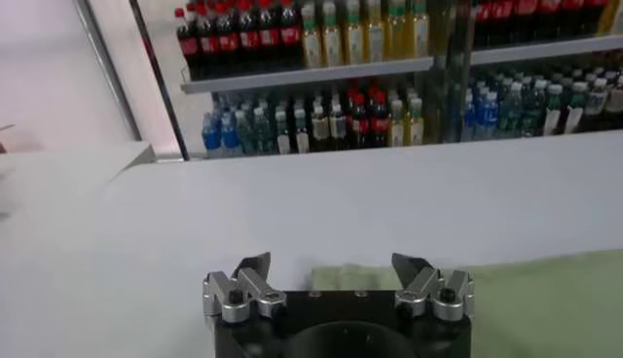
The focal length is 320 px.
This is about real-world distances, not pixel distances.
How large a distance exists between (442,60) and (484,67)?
0.386 metres

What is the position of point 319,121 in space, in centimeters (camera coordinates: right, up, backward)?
(3.0, 23.4, -119.6)

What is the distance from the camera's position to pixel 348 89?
1289mm

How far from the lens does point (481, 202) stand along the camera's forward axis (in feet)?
0.930

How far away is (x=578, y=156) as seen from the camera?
32.9cm

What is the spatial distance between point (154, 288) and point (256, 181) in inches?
6.05

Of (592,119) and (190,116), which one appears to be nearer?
(592,119)

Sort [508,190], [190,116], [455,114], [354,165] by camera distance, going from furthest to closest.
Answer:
[190,116] → [455,114] → [354,165] → [508,190]

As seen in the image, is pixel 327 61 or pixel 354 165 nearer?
pixel 354 165

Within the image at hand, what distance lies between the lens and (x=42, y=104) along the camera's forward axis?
74.17 inches

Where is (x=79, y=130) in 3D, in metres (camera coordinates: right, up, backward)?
(-1.428, 0.328, -1.956)

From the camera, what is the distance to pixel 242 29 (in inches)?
42.21

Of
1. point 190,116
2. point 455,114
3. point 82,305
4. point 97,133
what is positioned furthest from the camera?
point 97,133

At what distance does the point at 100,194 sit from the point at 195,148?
1.127 metres

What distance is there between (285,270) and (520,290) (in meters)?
0.157

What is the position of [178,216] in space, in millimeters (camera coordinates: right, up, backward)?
(-132, -32, -318)

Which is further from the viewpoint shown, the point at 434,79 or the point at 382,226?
the point at 434,79

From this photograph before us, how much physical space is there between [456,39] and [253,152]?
79.6 cm

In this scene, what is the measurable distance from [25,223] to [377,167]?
0.380 meters

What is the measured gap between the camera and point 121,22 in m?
1.738

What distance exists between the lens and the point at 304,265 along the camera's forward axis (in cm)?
24.4

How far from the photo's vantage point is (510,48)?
103.5cm

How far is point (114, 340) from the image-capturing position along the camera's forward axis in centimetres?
20.6
